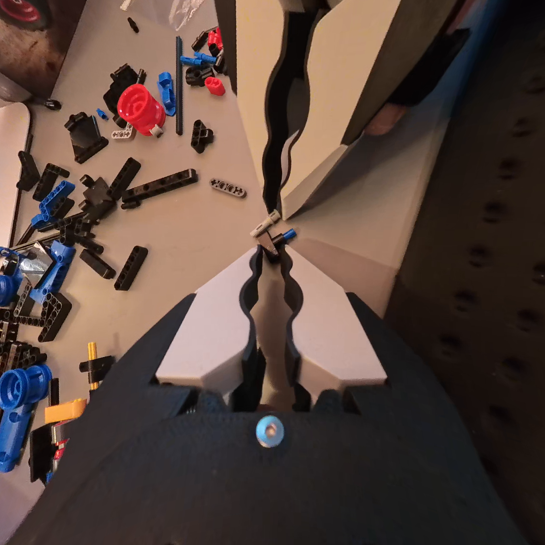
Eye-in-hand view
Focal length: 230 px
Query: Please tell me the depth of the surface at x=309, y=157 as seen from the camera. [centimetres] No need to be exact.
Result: Depth: 11 centimetres.
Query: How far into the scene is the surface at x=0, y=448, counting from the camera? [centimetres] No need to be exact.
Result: Close to 19 centimetres.
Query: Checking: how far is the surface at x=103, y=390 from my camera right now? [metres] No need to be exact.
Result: Its depth is about 0.06 metres.
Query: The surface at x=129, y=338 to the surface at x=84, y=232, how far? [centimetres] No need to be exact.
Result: The distance is about 10 centimetres.
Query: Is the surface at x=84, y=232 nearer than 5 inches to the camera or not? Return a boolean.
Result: false
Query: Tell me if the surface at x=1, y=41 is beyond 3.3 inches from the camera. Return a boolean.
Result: true
